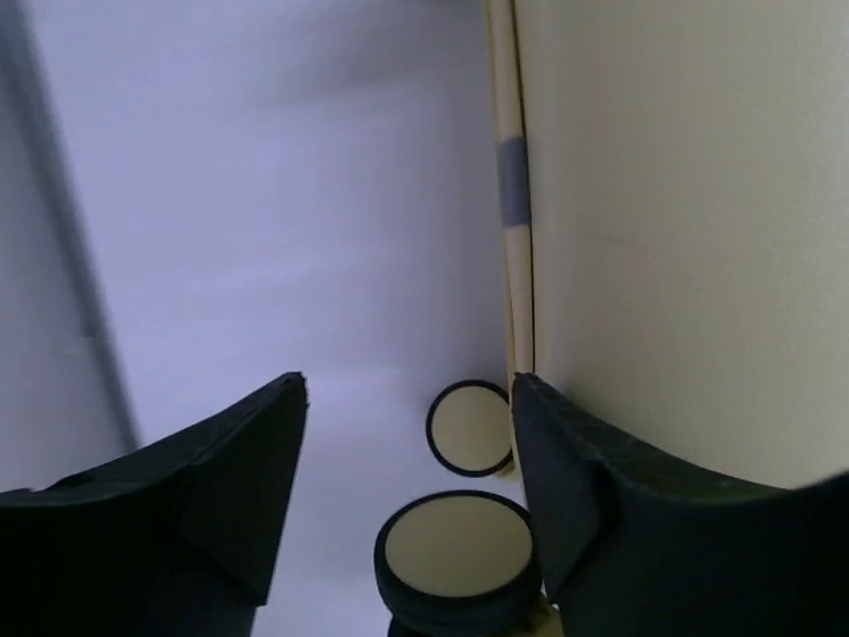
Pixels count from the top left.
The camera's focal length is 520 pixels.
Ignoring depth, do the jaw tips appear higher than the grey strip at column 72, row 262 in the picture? no
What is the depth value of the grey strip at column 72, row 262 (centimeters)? 39.7 cm
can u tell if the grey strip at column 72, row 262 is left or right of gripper left
